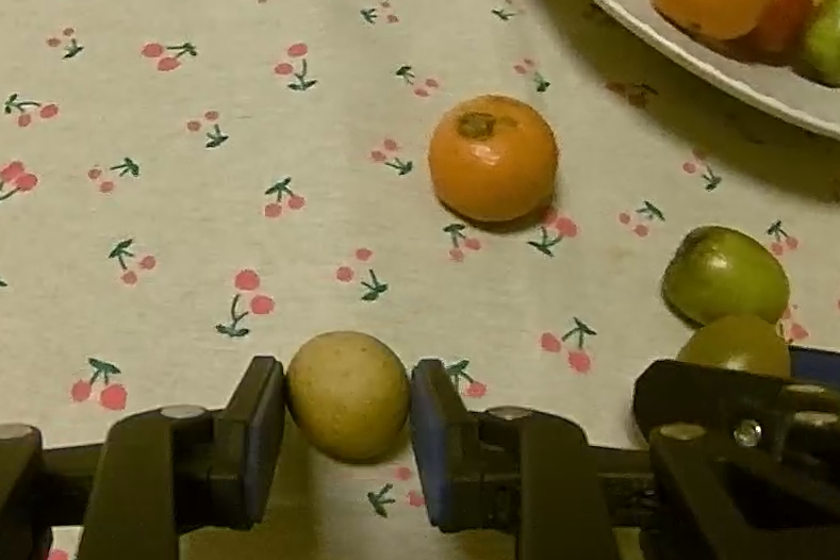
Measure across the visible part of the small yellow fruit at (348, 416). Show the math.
Physical size ≈ 2.8 cm
Endpoints: (348, 331), (348, 463)
Size in the image = 463 - 331 = 132 px
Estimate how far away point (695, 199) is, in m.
0.228
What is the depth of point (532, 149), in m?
0.203
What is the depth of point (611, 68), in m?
0.257
